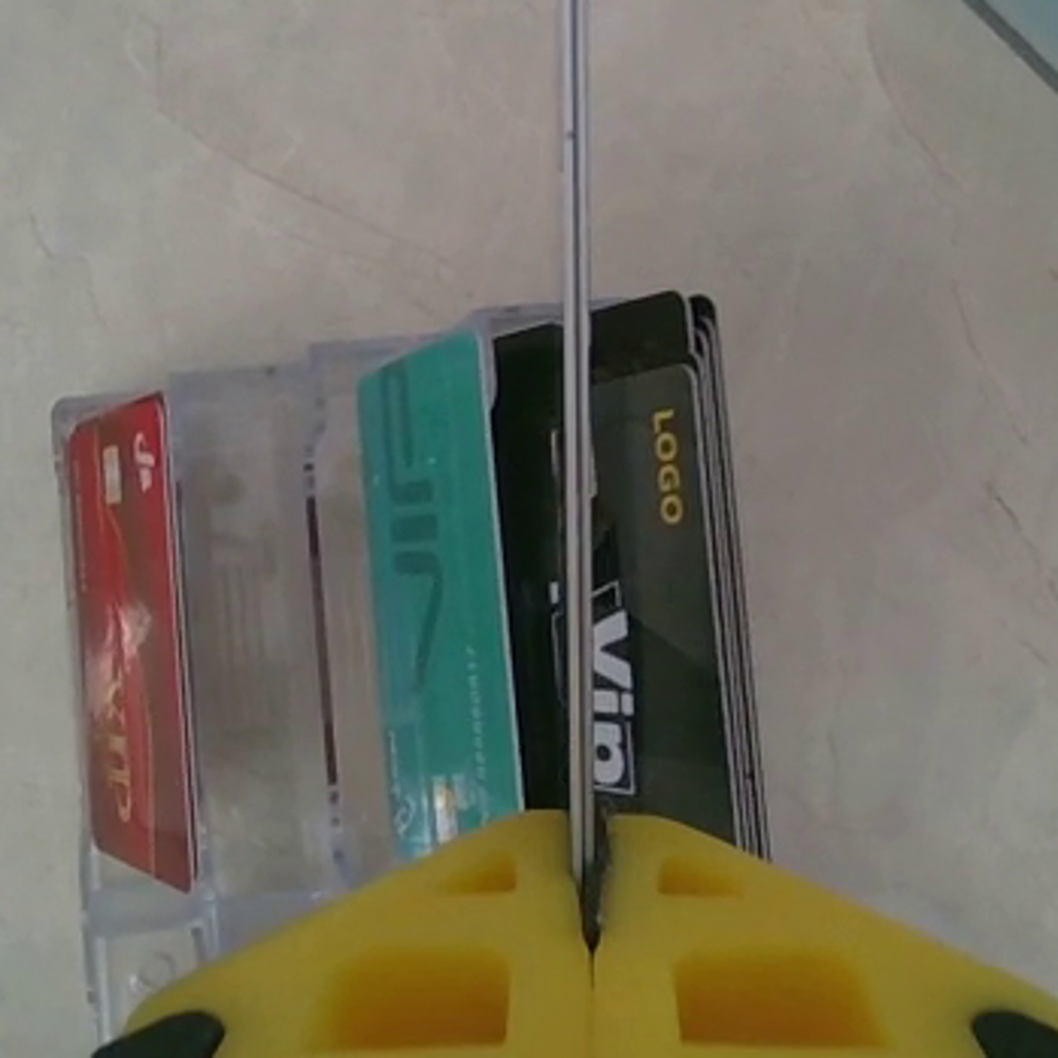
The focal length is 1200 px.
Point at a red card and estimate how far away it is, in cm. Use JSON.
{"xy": [140, 813], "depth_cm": 21.0}
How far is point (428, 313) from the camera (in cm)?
26.9
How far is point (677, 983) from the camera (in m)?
0.07
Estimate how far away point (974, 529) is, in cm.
29.0
